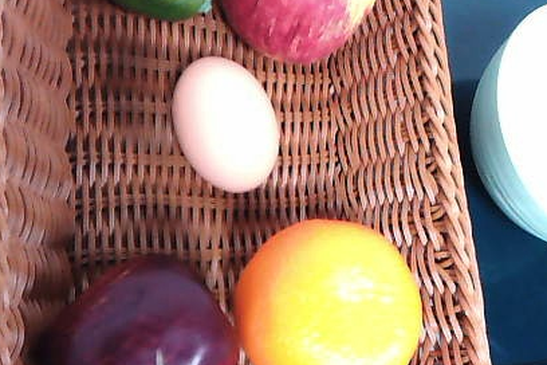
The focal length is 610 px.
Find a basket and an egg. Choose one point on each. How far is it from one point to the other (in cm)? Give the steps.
Basket: at (4, 159), depth: about 20.2 cm
Egg: at (227, 124), depth: about 25.0 cm
Difference across the image: about 7.0 cm
Depth difference = 25.0 - 20.2 = 4.8 cm
Distance = sqrt(difference across the image^2 + depth difference^2) = sqrt(7.0^2 + 4.8^2) = 8.5 cm
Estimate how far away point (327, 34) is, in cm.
27.1
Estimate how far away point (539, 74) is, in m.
0.36
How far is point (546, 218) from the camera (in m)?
0.30
